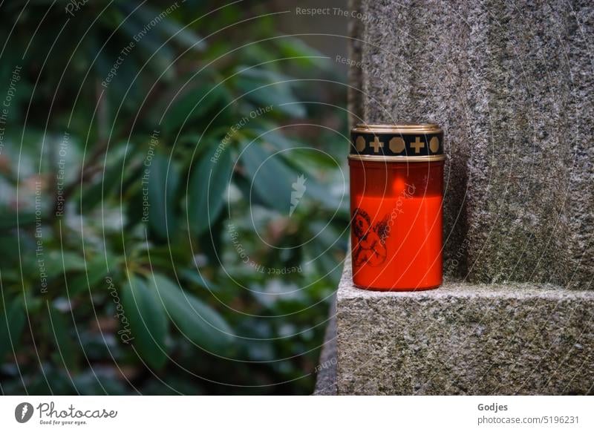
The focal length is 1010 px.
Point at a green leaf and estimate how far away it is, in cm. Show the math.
Pixel: (145, 321)
Edge pixels: (133, 275), (159, 368)
Size in pixels = sqrt((159 - 133)**2 + (368 - 275)**2) = 97 px
Real size ~ 9.6 cm
Depth = focal length * real size / size in pixels = 1010 * 9.6 / 97 = 100.0 cm
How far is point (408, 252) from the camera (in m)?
0.788
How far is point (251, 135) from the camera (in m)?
1.130
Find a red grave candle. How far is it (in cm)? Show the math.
Pixel: (396, 207)
Edge pixels: (396, 125), (396, 290)
Size in pixels = 290 - 125 = 165 px
Real size ~ 12.8 cm
Depth = focal length * real size / size in pixels = 1010 * 12.8 / 165 = 78.4 cm
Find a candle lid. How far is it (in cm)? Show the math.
Pixel: (397, 142)
Edge pixels: (350, 142), (442, 142)
Size in pixels = 442 - 350 = 92 px
Real size ~ 7.1 cm
Depth = focal length * real size / size in pixels = 1010 * 7.1 / 92 = 77.9 cm
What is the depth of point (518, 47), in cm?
79.9
